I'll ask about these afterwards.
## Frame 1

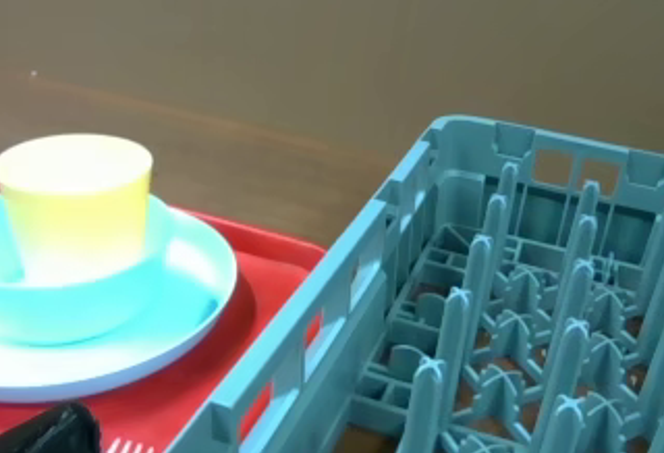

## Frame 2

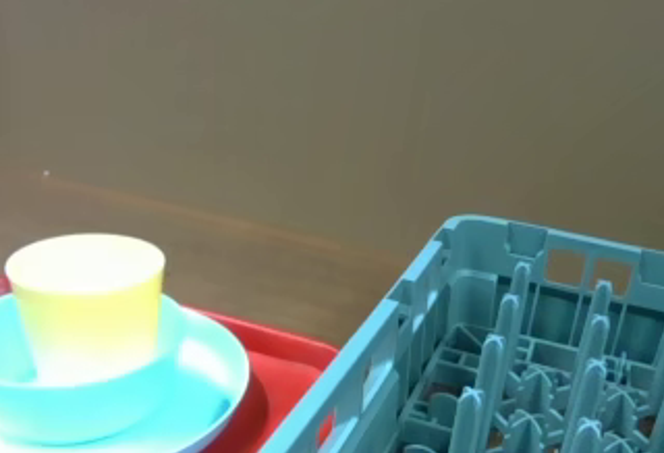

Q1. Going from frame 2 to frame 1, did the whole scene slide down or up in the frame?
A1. up

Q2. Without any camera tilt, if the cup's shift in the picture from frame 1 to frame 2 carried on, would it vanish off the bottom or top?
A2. bottom

